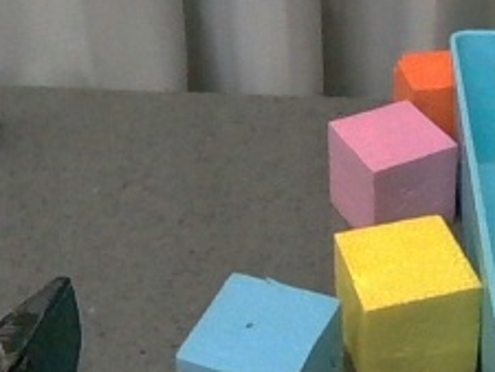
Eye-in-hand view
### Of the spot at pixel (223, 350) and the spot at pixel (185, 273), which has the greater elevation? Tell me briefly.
The one that's higher is the spot at pixel (223, 350).

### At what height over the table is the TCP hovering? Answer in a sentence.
To bring its tips level with the table, the hand must descend 11.0 inches.

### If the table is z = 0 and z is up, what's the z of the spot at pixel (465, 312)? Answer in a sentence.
Measured up from the table, the spot at pixel (465, 312) is at 1.9 inches.

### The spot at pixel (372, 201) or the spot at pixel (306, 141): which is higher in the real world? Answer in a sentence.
Of the spot at pixel (372, 201) and the spot at pixel (306, 141), the spot at pixel (372, 201) is higher.

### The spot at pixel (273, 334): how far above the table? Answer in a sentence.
Measured up from the table, the spot at pixel (273, 334) is at 2.3 inches.

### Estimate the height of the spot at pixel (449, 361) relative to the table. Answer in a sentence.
Measured up from the table, the spot at pixel (449, 361) is at 0.6 inches.

